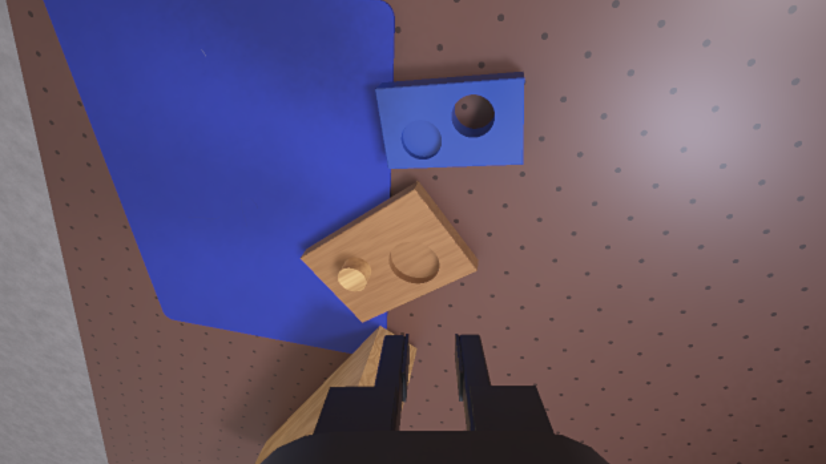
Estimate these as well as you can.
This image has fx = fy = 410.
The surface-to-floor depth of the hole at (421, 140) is 0.5cm.
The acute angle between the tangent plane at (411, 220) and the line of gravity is 90°.
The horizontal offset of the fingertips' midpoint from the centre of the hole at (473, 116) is 4.3cm.
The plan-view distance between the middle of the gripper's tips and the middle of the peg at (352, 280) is 9.9cm.
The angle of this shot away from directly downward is 34°.
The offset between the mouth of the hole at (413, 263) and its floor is 0.6cm.
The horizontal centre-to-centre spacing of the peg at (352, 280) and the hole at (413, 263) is 4.2cm.
